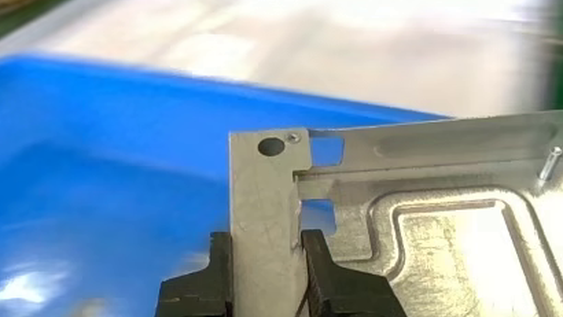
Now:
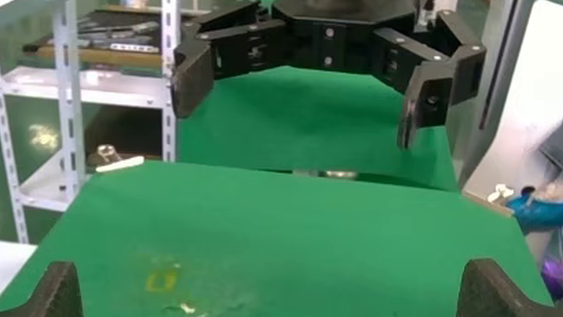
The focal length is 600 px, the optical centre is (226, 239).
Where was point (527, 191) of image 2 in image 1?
out of view
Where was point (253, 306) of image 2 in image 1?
out of view
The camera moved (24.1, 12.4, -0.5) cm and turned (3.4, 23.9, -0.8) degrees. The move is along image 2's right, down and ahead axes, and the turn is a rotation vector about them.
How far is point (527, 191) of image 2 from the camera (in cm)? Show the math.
Same point in image 1: out of view, so can't triangulate
Estimated depth ≈ 185.0 cm
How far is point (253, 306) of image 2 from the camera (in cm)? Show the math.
Same point in image 1: out of view, so can't triangulate
Estimated depth ≈ 63.0 cm
